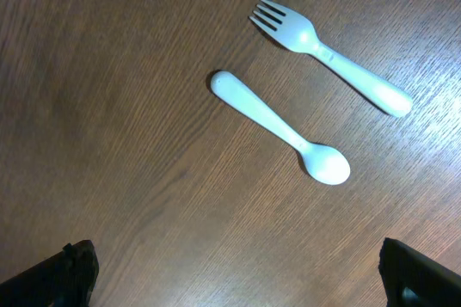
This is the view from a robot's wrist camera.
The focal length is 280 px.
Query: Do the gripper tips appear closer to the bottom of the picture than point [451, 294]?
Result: No.
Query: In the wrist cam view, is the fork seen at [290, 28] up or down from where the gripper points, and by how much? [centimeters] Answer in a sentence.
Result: In the tool frame, the up-or-down offset from the tool line to the fork seen at [290, 28] is 7.0 cm up.
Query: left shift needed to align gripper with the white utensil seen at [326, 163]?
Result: no
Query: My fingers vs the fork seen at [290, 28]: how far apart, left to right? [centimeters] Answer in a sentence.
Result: To line the gripper up with the fork seen at [290, 28], it needs to move 4.5 cm right.
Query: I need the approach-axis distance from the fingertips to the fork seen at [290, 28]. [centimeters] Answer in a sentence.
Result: The fork seen at [290, 28] lies ahead of the gripper tips, along the gripper axis, by 17.0 cm.
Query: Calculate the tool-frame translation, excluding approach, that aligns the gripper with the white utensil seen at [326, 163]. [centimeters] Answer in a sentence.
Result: To center the white utensil seen at [326, 163] on the tool axis, the gripper moves 8.7 cm right and 4.5 cm down.
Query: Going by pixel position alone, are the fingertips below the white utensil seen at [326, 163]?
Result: Yes.
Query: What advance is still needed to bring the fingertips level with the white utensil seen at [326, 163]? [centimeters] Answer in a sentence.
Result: The gripper's remaining advance to be level with the white utensil seen at [326, 163] is 16.1 cm.
